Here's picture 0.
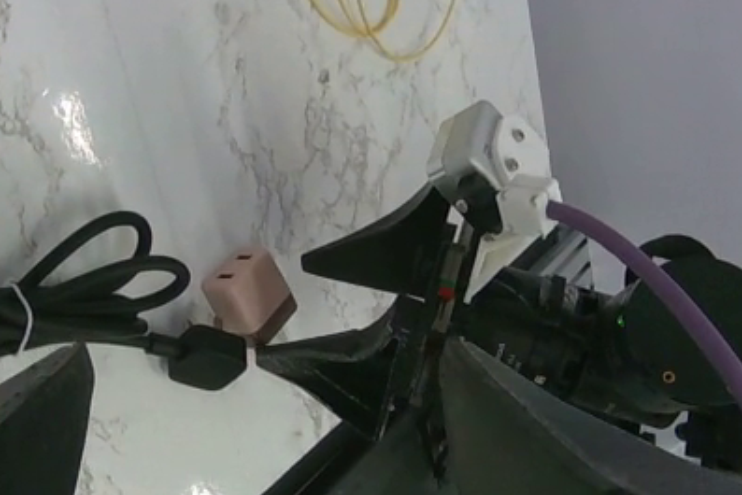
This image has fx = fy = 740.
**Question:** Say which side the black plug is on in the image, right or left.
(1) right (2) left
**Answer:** 2

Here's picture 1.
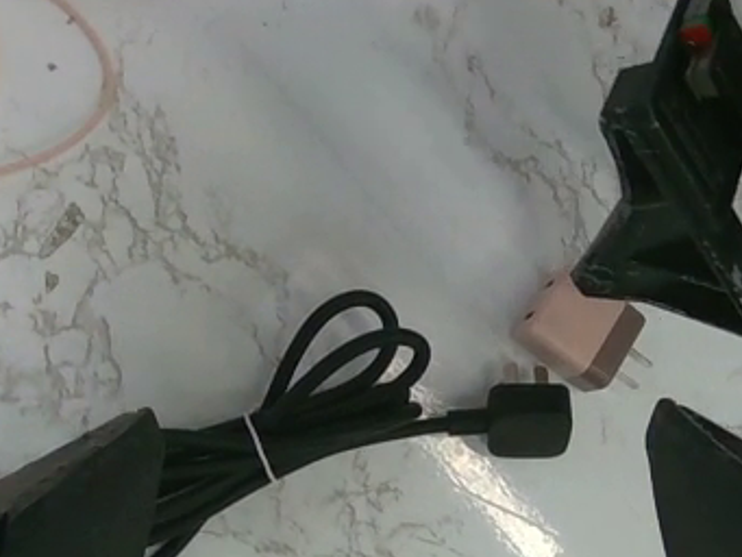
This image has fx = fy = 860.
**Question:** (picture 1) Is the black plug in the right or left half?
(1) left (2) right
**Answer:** 2

